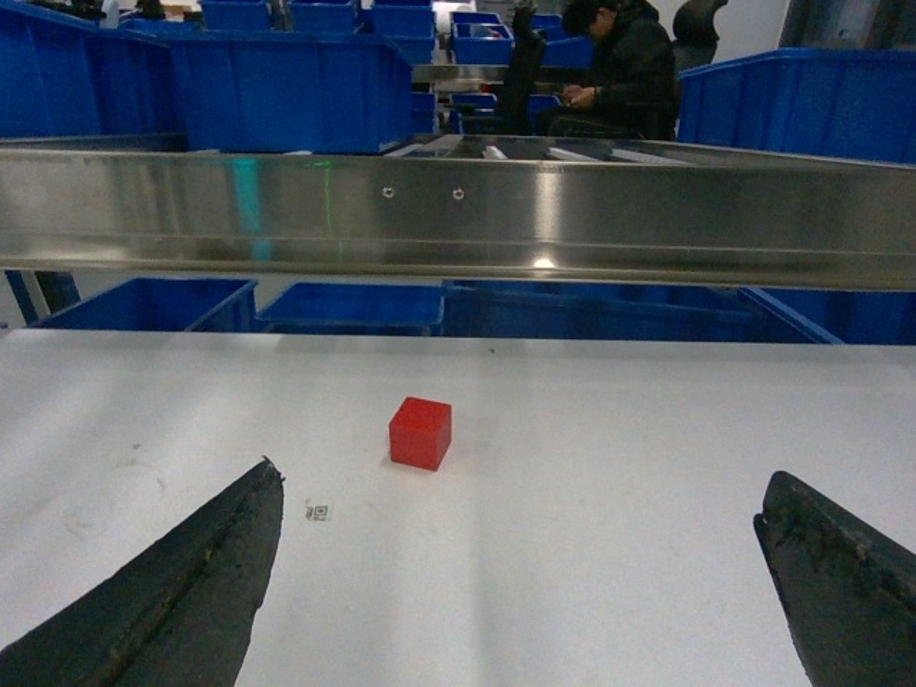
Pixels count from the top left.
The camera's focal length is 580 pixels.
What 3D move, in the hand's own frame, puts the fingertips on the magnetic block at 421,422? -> left 48 mm; down 165 mm; forward 244 mm
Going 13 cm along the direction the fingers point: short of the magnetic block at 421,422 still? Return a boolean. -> true
